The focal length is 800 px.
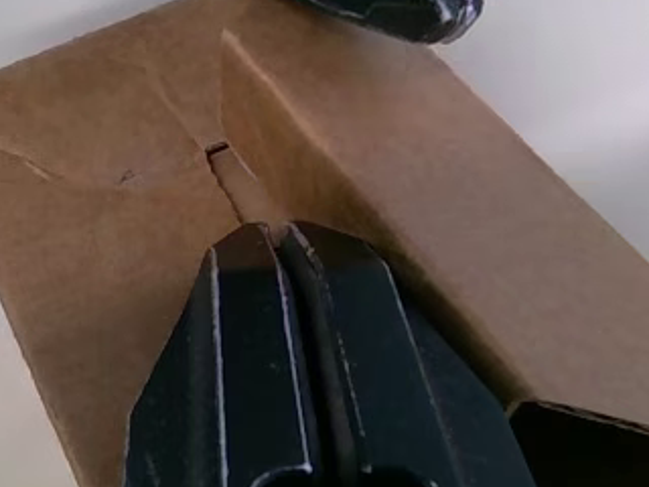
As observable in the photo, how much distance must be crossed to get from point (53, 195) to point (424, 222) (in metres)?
0.050

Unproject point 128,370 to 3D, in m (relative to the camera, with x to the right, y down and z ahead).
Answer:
(-0.023, 0.015, 0.093)

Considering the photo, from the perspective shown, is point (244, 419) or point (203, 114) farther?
point (203, 114)

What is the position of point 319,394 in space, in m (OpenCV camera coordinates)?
(-0.001, 0.013, 0.067)

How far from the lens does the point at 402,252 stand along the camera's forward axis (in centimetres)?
8.9

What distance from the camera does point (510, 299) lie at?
87mm

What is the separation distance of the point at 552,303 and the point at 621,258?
0.014 metres

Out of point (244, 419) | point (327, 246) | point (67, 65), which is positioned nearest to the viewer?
point (244, 419)

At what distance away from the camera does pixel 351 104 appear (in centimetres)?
10.6

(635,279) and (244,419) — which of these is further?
(635,279)

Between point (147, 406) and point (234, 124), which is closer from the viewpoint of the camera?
point (147, 406)

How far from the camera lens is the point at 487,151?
0.347 ft

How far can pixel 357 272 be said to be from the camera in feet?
0.254

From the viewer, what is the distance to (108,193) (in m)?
0.107

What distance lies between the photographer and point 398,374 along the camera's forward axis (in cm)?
6.7

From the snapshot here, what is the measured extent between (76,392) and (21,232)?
0.025 metres

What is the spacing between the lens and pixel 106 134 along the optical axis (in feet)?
0.364

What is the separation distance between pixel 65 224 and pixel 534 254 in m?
0.059

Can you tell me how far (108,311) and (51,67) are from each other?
0.043 metres

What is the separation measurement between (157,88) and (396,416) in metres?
0.070

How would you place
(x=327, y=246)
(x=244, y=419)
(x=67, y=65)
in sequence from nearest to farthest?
(x=244, y=419)
(x=327, y=246)
(x=67, y=65)

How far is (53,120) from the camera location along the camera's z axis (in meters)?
0.112

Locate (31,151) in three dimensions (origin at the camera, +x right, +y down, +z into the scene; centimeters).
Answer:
(-4.2, -1.3, 10.9)
